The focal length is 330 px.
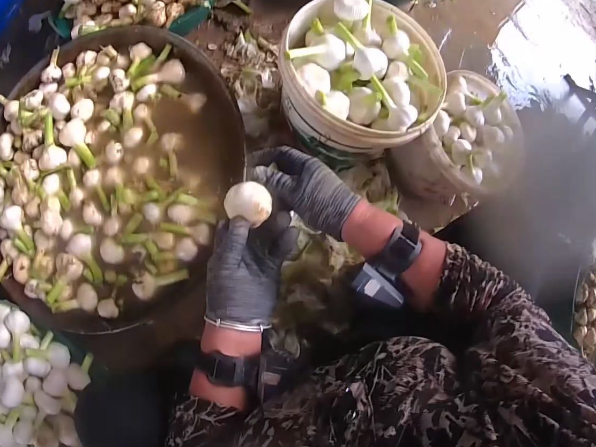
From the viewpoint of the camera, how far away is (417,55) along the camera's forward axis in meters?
0.491

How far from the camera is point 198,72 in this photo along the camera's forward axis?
56.7 centimetres

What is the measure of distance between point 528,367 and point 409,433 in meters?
0.106

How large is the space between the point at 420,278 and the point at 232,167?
0.363 meters

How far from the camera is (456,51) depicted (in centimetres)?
84.7

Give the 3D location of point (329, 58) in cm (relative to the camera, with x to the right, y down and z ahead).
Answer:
(5.3, -25.1, 45.9)

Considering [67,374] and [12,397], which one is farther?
[67,374]

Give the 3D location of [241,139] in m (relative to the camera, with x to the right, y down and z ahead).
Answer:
(-0.096, -0.146, 0.550)

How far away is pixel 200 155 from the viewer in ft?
1.959

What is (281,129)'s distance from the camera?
2.381 ft

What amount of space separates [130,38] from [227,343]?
62.9 cm

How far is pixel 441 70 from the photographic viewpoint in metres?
0.502

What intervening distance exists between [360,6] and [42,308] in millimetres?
838

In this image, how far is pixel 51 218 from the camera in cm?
49.1

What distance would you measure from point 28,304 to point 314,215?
61.7 centimetres

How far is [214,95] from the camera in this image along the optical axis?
1.853ft

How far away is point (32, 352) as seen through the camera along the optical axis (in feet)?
1.417

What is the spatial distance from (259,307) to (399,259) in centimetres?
15.8

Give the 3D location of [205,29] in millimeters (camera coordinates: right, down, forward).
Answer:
(-239, -533, 761)
